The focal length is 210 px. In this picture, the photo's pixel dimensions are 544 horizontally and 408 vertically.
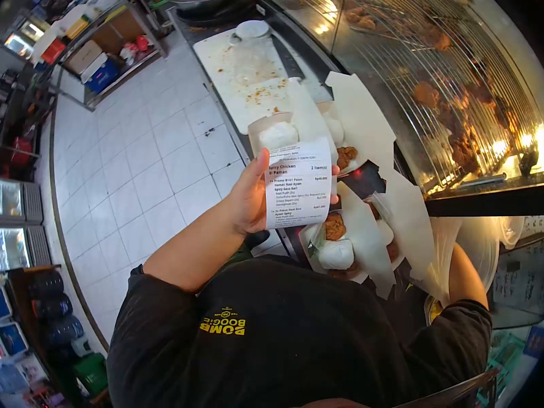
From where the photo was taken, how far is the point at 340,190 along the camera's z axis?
423 millimetres

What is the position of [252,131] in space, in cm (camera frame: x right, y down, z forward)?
(-4.6, -18.0, 49.2)

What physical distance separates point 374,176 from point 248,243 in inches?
31.47

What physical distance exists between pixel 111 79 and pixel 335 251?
224.4 centimetres

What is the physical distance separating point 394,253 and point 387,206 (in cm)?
12.4

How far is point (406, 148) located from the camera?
0.397 metres

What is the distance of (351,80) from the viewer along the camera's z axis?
38.0 cm

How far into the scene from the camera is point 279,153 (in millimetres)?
243

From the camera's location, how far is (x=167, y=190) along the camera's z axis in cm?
132.1

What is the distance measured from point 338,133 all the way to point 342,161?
8.4 centimetres

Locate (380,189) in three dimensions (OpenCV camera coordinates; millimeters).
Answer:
(292, -41, 506)

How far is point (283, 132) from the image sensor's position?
470 millimetres

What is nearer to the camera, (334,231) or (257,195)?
(257,195)

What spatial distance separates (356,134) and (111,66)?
2066mm

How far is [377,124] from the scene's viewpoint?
0.381m

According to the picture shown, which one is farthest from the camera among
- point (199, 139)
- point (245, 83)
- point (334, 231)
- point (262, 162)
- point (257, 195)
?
point (199, 139)

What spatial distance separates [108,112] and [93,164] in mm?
553

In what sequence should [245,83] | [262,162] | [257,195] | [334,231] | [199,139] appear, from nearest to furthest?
[262,162]
[257,195]
[334,231]
[245,83]
[199,139]

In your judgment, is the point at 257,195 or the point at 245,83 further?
the point at 245,83

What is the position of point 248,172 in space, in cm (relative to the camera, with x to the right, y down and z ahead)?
(-2.3, -3.1, 20.5)

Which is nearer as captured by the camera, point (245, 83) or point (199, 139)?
point (245, 83)

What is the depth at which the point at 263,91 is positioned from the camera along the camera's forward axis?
53.0cm

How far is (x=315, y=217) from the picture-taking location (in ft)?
0.864
